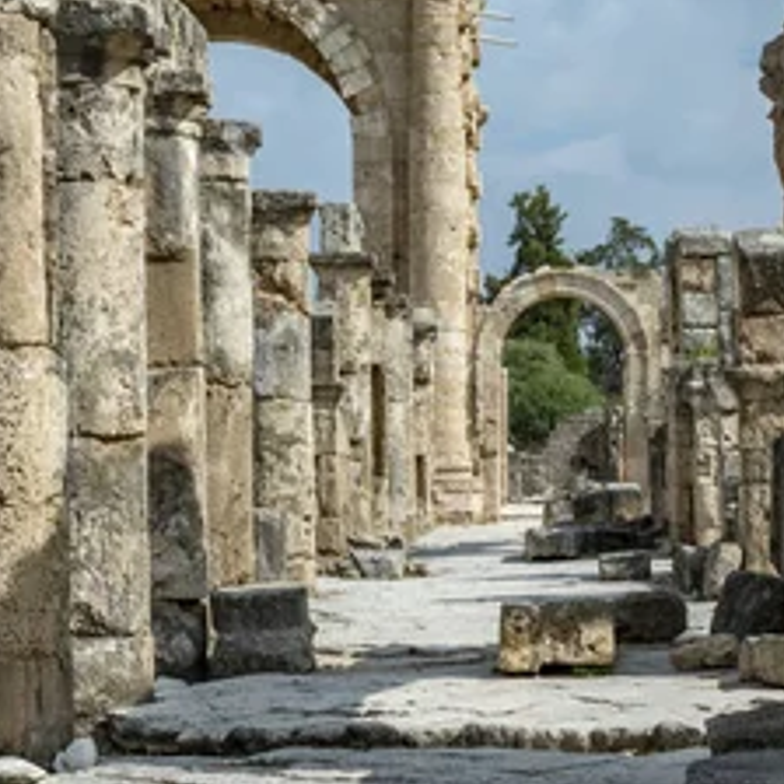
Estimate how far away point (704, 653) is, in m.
13.31
